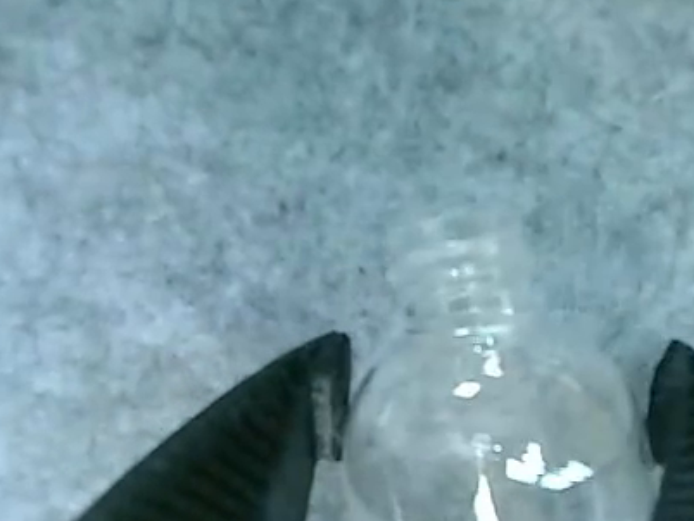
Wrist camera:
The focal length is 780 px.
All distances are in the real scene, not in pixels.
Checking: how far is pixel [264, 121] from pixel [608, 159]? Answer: 53 mm or so.
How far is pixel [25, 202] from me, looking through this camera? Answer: Around 117 mm.
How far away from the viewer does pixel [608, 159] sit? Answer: About 117 mm.
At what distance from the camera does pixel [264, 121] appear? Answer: 115 mm.
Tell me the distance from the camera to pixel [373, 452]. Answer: The camera is 120 mm from pixel [373, 452].
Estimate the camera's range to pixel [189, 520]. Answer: I'd estimate 91 mm.
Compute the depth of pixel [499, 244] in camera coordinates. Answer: Around 120 mm.
